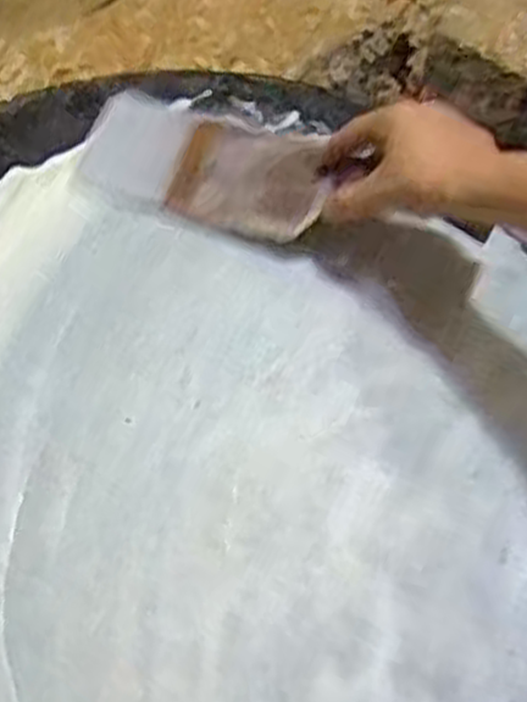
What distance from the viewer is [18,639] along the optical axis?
512 millimetres

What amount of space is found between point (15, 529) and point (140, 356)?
0.140 meters

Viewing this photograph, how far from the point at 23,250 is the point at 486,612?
1.264 feet

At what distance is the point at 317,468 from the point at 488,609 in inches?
5.03

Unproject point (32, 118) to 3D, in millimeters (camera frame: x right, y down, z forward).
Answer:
(-178, -179, 718)

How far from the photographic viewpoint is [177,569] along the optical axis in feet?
1.774

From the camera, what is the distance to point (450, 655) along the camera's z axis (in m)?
0.523

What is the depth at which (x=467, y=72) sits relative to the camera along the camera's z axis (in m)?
0.927

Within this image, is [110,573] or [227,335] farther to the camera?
[227,335]

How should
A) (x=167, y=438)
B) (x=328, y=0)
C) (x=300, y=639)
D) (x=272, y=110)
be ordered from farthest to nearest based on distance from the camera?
(x=328, y=0) > (x=272, y=110) > (x=167, y=438) > (x=300, y=639)

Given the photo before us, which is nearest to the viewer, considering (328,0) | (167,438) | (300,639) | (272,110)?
(300,639)

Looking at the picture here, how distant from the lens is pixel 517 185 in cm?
49.7

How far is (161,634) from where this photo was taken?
1.704 ft

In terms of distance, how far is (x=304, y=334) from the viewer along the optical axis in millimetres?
616

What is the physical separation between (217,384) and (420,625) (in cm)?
19.3

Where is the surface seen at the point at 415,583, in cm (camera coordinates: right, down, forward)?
(8.8, 13.5, 54.3)

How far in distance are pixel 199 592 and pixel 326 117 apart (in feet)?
1.309

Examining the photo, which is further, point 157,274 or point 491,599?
point 157,274

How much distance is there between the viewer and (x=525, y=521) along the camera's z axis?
0.566 m

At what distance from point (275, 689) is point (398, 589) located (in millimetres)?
93

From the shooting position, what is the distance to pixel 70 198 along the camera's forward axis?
2.196 ft

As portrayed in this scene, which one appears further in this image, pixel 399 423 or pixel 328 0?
pixel 328 0

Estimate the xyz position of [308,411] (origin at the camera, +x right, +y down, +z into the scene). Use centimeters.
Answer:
(2.8, 3.8, 59.1)
